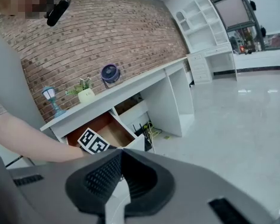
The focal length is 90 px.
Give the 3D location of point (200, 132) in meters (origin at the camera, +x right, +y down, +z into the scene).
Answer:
(0.639, 0.217, 0.894)

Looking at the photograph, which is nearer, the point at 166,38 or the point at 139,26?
the point at 139,26

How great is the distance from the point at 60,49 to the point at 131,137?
1081mm

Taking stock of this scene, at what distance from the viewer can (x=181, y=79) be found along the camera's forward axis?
3.077ft

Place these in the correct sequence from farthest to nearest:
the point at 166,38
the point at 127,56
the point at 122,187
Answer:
the point at 166,38, the point at 127,56, the point at 122,187

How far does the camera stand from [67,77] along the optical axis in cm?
67.5

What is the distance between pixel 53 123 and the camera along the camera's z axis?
25.7cm

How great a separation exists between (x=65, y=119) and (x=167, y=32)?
2.378 metres

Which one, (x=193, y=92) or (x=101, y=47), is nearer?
(x=101, y=47)

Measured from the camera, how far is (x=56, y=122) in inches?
10.31

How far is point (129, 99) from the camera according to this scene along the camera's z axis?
45.39 inches

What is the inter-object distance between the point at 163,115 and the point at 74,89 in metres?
0.974

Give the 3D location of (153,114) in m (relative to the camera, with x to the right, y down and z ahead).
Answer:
(0.168, 0.030, 1.115)

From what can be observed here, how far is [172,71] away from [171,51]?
136.0 centimetres

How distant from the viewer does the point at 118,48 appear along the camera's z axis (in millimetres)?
961

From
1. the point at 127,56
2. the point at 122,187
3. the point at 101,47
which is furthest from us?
the point at 127,56

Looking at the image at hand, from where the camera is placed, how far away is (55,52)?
21.59 inches

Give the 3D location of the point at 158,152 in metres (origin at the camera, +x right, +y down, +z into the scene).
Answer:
(0.192, 0.400, 0.887)

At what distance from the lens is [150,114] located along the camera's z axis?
115.9 centimetres

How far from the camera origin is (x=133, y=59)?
1.111 metres

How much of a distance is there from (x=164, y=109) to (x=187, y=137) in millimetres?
380

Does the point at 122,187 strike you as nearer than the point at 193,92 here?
Yes

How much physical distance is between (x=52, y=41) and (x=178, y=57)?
227.8cm
